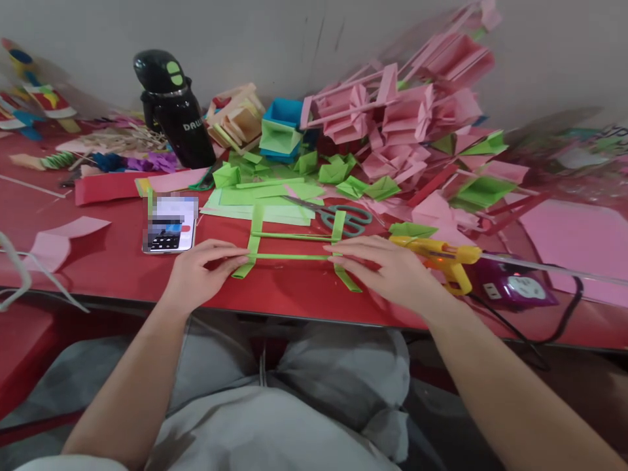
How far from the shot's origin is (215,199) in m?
0.383

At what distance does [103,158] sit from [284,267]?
19.75 inches

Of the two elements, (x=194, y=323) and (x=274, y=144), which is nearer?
(x=194, y=323)

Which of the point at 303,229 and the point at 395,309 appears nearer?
the point at 395,309

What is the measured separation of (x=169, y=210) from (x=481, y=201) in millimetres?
554

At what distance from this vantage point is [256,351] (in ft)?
1.367

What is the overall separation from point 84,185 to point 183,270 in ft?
1.188

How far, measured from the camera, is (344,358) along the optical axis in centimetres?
37.3

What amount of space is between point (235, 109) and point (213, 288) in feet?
1.580

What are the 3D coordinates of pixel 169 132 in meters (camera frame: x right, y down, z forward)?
(-0.273, -0.264, 0.339)

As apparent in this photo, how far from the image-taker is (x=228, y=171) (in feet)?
1.270

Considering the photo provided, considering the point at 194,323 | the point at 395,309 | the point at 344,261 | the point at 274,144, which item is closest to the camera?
the point at 344,261

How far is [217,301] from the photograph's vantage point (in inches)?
10.35

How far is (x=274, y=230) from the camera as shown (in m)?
0.358

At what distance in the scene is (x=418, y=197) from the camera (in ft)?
1.466

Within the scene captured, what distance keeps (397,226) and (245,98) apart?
44.7cm

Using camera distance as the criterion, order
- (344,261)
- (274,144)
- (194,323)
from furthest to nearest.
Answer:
1. (274,144)
2. (194,323)
3. (344,261)

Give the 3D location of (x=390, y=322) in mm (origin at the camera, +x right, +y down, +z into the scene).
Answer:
(98, 157, 315)

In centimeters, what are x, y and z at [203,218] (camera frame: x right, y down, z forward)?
(-20.6, -4.3, 35.1)

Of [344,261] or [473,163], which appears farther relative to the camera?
[473,163]

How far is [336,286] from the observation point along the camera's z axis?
322 mm

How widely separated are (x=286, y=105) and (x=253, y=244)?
37.5 centimetres

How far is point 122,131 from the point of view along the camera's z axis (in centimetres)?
44.3
